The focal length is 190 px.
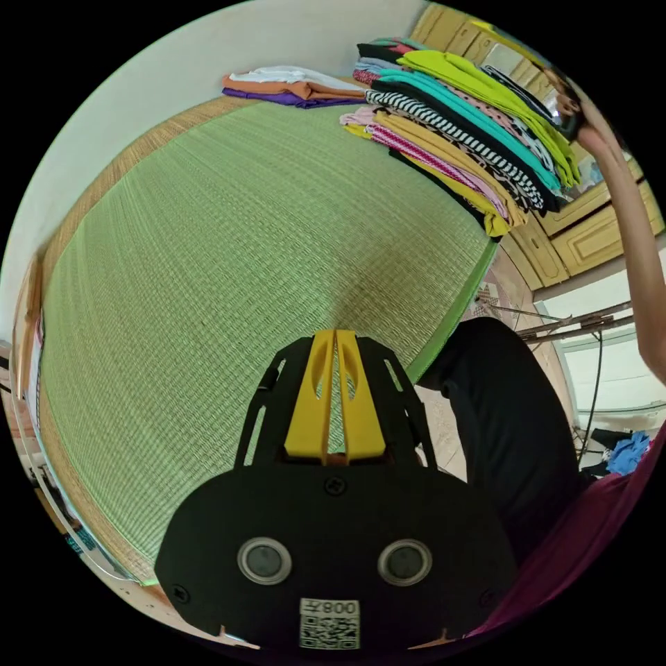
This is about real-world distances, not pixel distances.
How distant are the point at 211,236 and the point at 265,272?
0.300 ft

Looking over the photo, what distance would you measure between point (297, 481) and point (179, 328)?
0.646ft

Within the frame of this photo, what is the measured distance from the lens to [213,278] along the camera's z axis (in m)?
0.177

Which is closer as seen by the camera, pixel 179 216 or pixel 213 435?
pixel 213 435

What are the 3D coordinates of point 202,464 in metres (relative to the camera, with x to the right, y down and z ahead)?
(-0.132, 0.126, 0.141)

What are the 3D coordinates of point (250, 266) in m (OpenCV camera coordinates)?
(-0.090, -0.076, 0.185)

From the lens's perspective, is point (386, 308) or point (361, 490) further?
point (386, 308)

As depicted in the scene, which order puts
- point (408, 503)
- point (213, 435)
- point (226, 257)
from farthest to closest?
point (226, 257) → point (213, 435) → point (408, 503)

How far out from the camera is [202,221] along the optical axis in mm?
187

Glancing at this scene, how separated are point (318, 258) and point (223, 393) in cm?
16.6

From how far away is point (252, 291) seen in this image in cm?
18.0

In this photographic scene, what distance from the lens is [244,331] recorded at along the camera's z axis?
172mm

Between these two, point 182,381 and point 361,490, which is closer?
point 361,490

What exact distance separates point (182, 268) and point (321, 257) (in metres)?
0.163

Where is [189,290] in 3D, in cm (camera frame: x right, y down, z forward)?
(-15.7, -5.1, 17.0)

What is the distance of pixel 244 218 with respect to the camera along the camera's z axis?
195 millimetres

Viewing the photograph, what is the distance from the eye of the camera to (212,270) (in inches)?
7.01

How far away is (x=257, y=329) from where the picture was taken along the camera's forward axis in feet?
0.572

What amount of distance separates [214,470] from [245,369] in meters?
0.110

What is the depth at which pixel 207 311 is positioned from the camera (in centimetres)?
17.0

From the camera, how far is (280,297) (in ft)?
0.603

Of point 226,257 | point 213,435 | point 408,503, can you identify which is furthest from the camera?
point 226,257

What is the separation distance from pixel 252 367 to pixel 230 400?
1.49 inches
